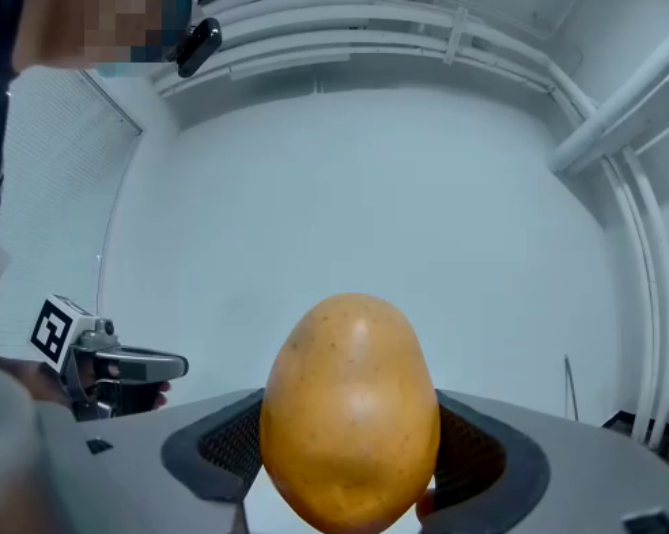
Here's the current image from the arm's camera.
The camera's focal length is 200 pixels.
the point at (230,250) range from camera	1.00 m.
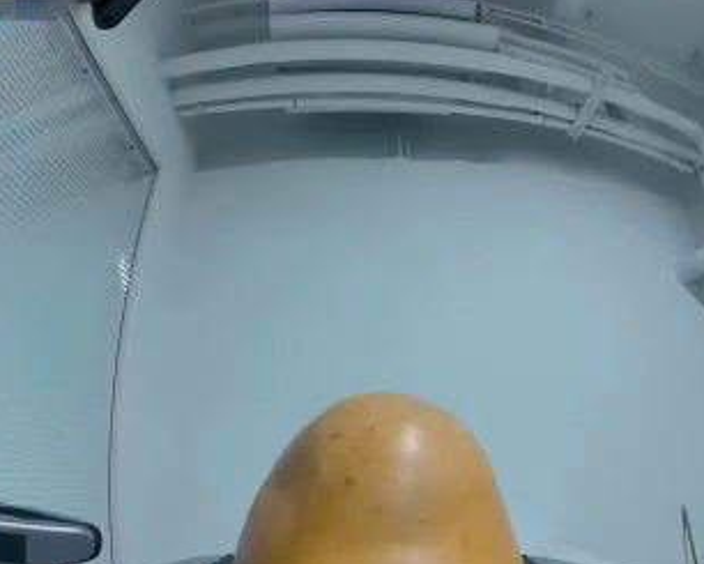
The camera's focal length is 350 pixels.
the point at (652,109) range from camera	1.51 m.
